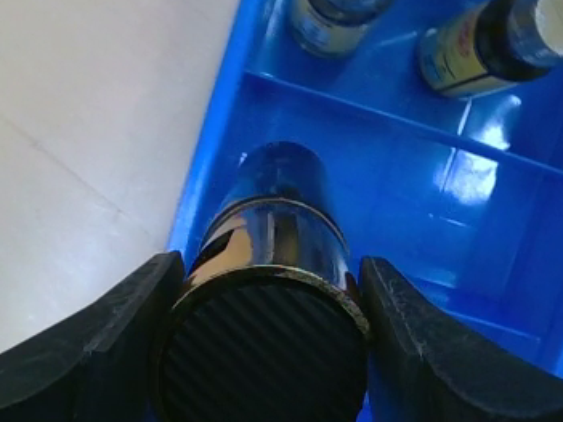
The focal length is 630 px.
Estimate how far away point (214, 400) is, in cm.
11.1
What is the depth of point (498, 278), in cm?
36.8
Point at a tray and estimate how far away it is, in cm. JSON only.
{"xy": [501, 199], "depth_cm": 36.3}
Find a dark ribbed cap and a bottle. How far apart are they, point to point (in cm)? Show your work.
Dark ribbed cap: at (262, 379), depth ≈ 11.0 cm
Bottle: at (507, 42), depth ≈ 22.8 cm
Difference across the image ≈ 12.1 cm
Depth difference = 22.8 - 11.0 = 11.8 cm
Straight-line distance = √(difference across the image² + depth difference²) = √(12.1² + 11.8²) = 16.9 cm
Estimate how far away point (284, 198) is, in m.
0.154
